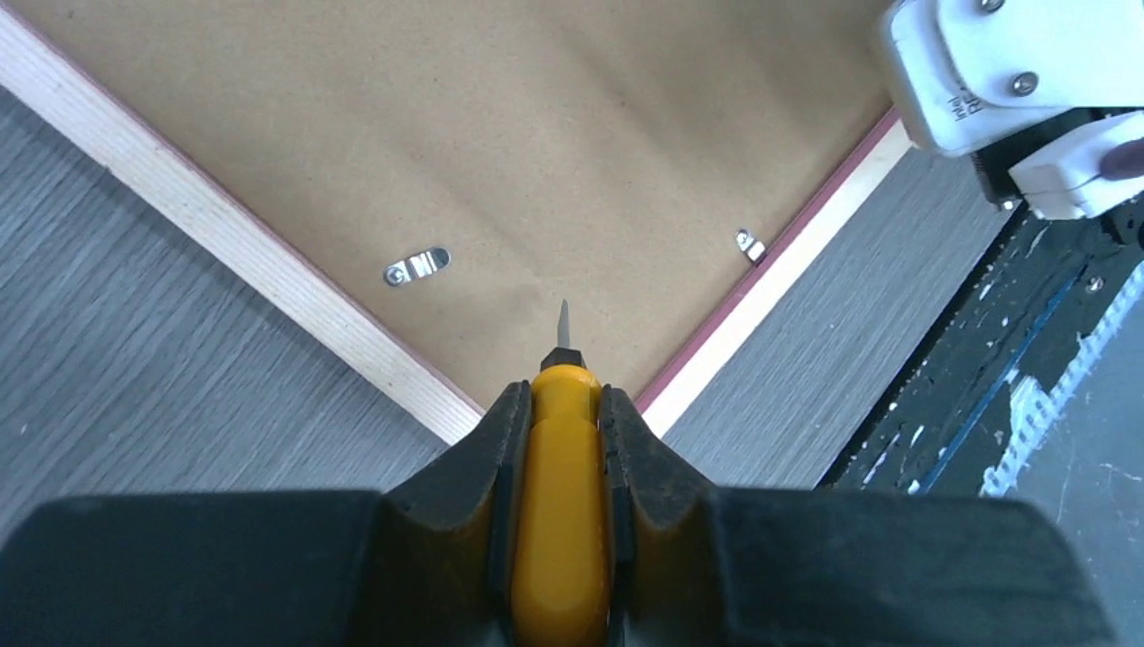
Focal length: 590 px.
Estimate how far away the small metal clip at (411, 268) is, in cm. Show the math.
Real size: about 2.5 cm
Edge pixels: (385, 279), (450, 253)
Size in pixels = sqrt((450 - 385)^2 + (279 - 253)^2) = 70 px
Distance from the camera = focal length * real size / size in pixels = 590 * 2.5 / 70 = 21.1 cm
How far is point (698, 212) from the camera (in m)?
0.244
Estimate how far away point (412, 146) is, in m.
0.199
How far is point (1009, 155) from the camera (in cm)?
13.8
